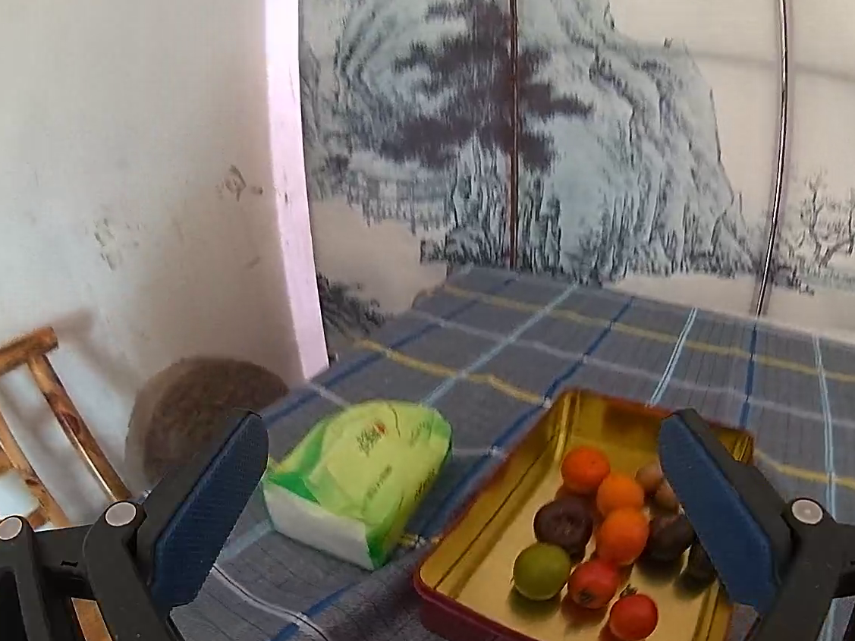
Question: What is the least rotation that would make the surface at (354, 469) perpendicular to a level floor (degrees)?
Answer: 66 deg.

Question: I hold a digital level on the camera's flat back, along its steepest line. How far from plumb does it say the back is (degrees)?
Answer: 25 deg.

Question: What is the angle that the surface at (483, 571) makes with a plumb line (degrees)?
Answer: 88 deg.

